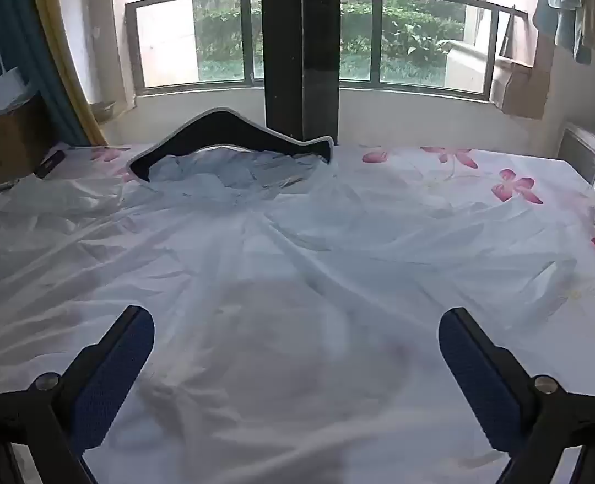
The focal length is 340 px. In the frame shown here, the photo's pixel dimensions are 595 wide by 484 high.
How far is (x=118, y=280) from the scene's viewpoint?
31.1cm

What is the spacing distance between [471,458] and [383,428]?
0.218 feet

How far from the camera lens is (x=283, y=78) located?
53.8cm

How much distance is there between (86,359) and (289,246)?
28.1 centimetres

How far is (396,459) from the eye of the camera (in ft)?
0.577

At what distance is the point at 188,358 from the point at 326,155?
0.328 metres

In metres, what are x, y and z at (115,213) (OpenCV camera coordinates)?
(-0.241, -0.035, 0.405)

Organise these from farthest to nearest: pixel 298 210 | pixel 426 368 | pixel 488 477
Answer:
pixel 298 210 > pixel 426 368 > pixel 488 477

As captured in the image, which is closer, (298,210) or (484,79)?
(298,210)

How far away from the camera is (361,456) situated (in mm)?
180

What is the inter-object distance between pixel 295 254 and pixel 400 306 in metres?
0.116

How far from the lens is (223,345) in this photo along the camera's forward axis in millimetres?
256

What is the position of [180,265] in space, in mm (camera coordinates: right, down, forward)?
(-118, 25, 330)

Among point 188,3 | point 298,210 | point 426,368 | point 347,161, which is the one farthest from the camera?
point 188,3

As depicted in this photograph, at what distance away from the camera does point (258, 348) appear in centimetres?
25.3

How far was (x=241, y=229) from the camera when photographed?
37.5 cm

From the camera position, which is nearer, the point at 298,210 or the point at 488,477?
the point at 488,477

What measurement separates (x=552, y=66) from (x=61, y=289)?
2.289m

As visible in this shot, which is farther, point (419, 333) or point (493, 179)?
point (493, 179)

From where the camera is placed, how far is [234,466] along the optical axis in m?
0.178

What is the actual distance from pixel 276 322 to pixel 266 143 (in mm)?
265

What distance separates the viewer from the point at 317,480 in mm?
170

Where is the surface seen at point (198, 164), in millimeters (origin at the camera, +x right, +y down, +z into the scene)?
(-141, -109, 460)
